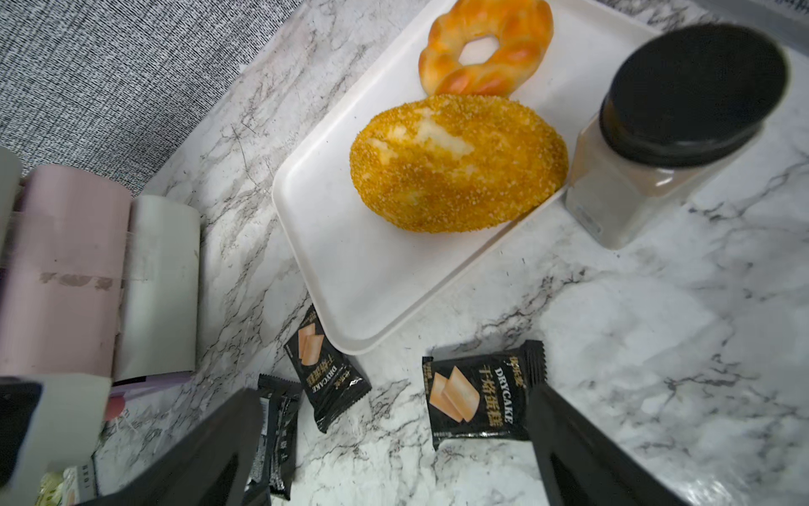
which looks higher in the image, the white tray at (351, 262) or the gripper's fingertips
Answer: The white tray at (351, 262) is higher in the image.
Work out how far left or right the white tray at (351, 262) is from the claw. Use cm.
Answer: For the white tray at (351, 262): 4.1 cm left.
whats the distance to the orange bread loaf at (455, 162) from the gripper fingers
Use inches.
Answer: The fingertips are 5.3 in from the orange bread loaf at (455, 162).
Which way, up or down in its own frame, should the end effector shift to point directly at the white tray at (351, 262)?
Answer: In the gripper's frame, the vertical direction toward the white tray at (351, 262) is down.
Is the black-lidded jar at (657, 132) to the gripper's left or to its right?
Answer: Looks like right.
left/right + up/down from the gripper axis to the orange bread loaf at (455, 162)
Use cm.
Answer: Aligning the claw with the orange bread loaf at (455, 162) in the gripper frame takes 3.8 cm right and 5.2 cm up.
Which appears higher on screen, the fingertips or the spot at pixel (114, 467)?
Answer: The fingertips are higher in the image.
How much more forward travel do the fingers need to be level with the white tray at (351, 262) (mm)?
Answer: About 165 mm.
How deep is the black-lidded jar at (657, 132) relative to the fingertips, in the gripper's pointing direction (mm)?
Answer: Close to 35 mm.
